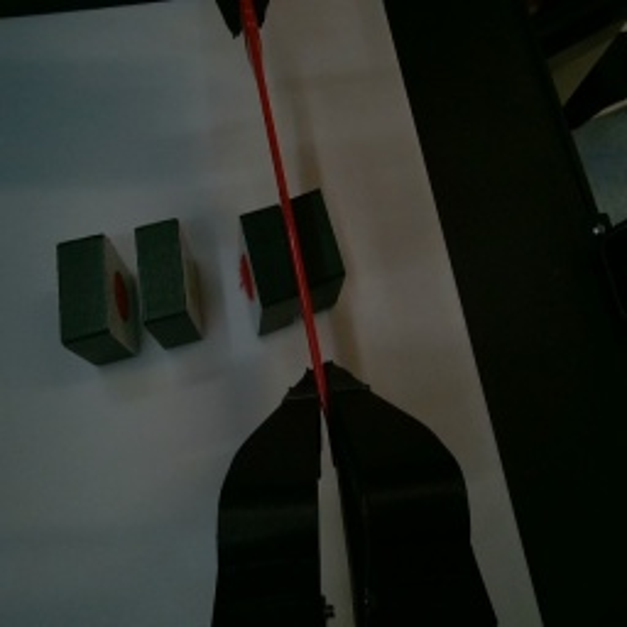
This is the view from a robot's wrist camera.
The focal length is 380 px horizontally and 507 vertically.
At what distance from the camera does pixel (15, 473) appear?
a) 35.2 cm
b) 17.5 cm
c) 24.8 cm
b

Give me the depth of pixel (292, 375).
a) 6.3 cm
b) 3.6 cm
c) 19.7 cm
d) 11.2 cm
c

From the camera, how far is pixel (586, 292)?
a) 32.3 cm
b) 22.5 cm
b

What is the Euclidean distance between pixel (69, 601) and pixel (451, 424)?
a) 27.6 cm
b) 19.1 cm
b

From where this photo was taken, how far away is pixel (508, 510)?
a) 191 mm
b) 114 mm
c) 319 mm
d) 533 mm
a

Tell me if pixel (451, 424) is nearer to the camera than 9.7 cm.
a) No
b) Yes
a

